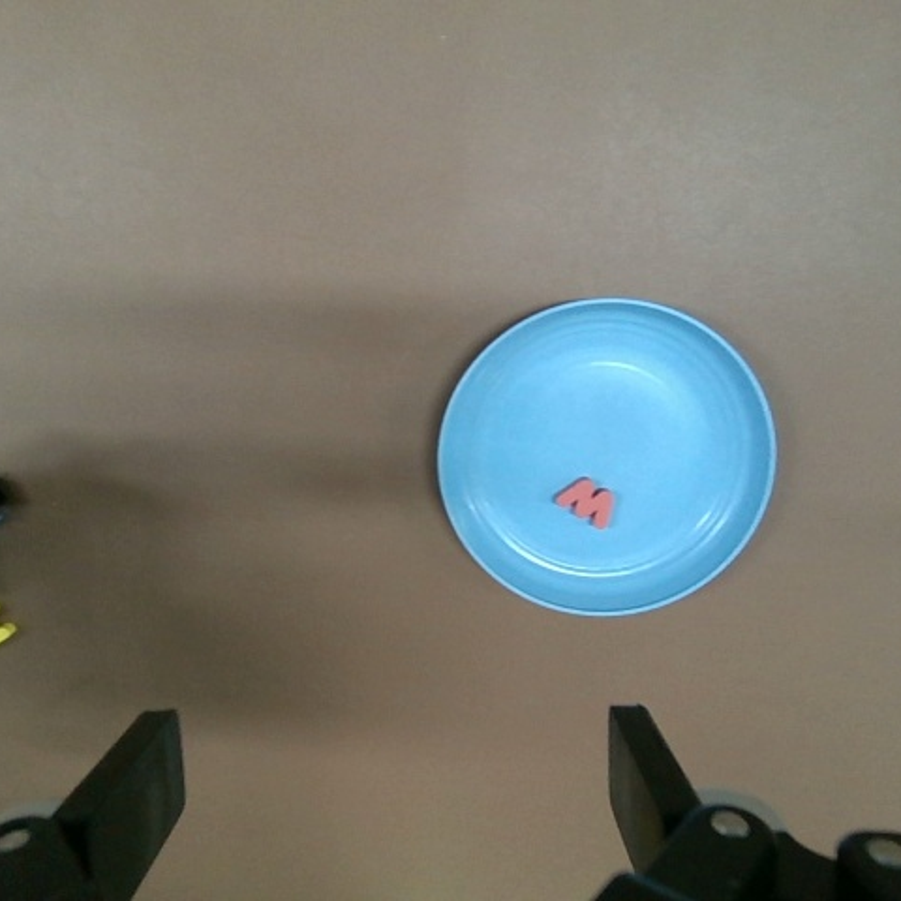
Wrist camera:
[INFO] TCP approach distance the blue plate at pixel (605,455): 28.9 cm.
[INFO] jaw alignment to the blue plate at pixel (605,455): 11.2 cm right, 2.5 cm up.
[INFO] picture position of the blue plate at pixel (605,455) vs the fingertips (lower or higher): Higher.
